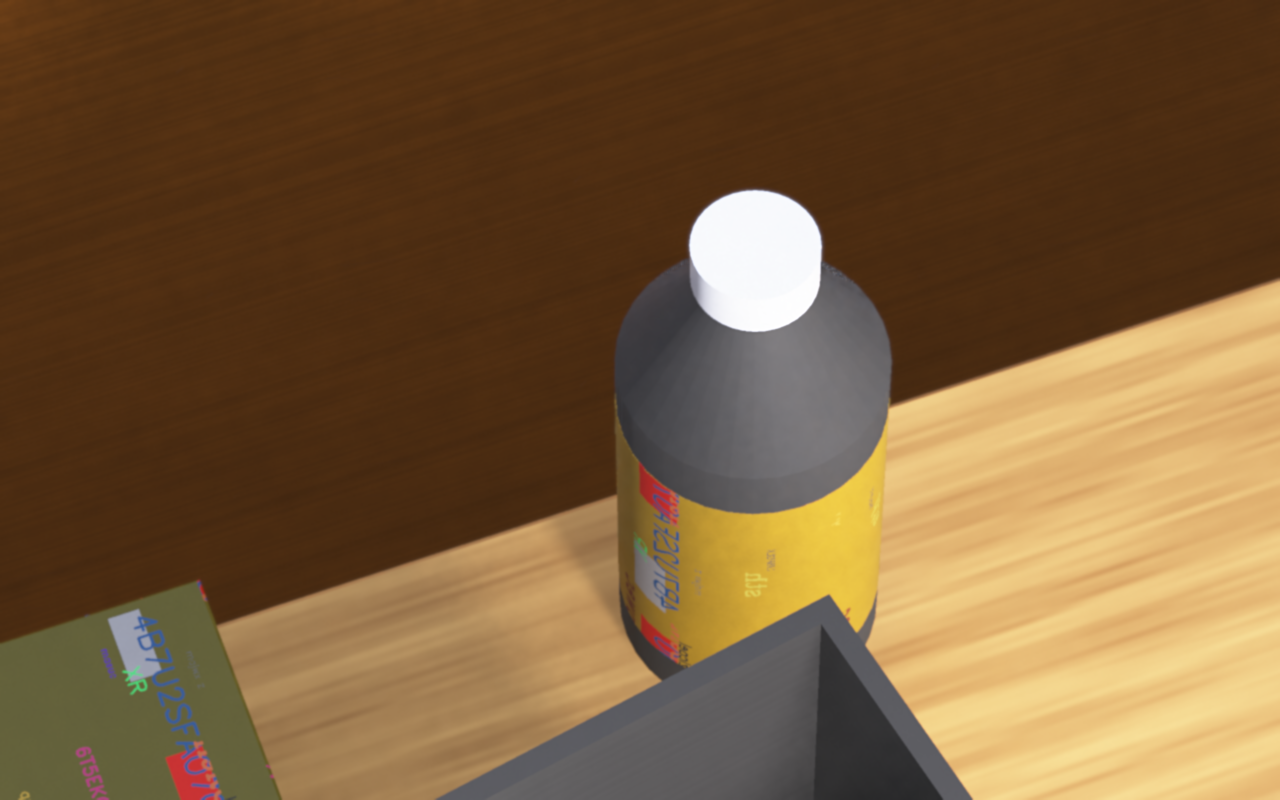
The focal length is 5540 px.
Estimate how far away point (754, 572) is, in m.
1.33
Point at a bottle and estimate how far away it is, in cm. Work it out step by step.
Pixel: (747, 437)
Edges: (616, 436), (886, 436)
Size in pixels = 886 − 616 = 270 px
Real size ≈ 6.4 cm
Distance = focal length × real size ÷ size in pixels = 5540 × 6.4 ÷ 270 = 131.3 cm
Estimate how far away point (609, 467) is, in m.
2.04
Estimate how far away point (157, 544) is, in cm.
197.0
